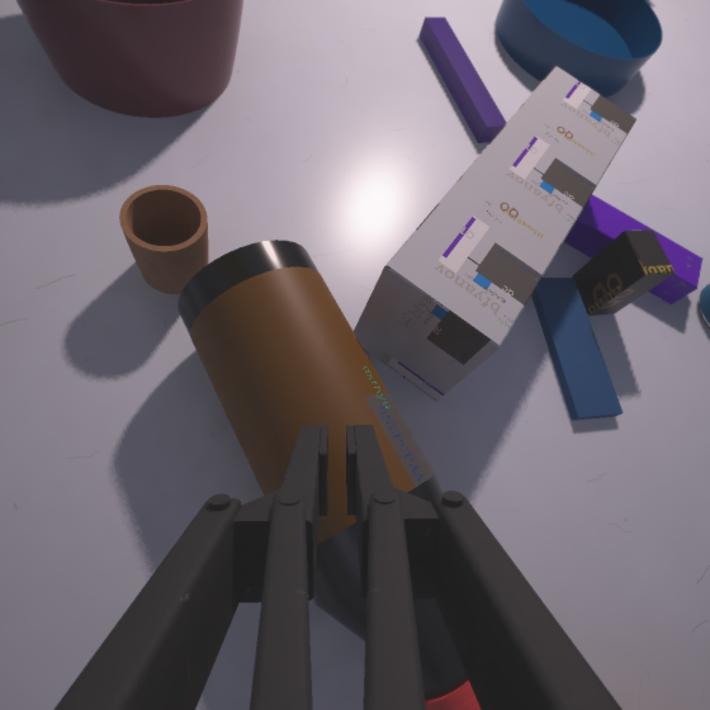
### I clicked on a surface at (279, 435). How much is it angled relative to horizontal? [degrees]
41 degrees

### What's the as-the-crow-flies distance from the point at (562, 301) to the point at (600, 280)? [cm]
2.6 cm

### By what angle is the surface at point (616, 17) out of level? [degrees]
86 degrees

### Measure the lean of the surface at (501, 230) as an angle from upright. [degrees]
90 degrees

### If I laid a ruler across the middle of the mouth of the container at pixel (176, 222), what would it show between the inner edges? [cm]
3.3 cm

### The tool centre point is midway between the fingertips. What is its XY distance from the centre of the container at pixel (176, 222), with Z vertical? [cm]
14.1 cm

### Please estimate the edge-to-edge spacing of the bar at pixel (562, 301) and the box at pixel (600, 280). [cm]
0.5 cm

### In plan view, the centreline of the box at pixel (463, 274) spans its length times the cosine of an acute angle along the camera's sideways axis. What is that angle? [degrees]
55 degrees

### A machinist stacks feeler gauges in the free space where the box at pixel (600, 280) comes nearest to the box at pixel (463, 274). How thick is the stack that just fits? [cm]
3.2 cm

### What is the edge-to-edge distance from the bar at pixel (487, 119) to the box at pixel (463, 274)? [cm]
1.5 cm

